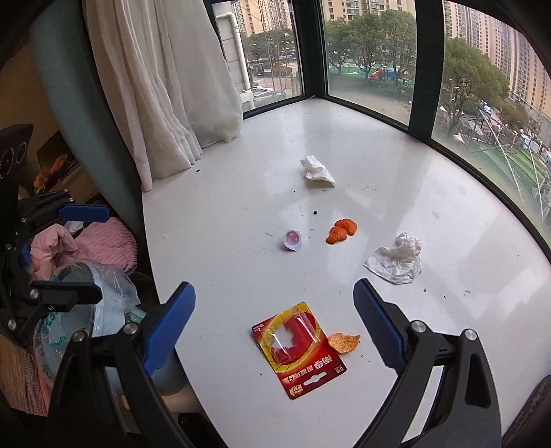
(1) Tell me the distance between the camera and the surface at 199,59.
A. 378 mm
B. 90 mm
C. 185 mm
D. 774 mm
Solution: A
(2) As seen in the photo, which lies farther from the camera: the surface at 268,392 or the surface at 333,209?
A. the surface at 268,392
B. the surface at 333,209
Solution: B
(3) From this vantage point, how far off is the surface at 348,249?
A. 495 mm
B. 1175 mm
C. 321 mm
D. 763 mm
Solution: C
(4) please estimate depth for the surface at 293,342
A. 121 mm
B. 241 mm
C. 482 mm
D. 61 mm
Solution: B
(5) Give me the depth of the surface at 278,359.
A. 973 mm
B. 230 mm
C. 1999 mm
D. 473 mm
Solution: B
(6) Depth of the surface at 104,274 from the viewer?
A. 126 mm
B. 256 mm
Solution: B
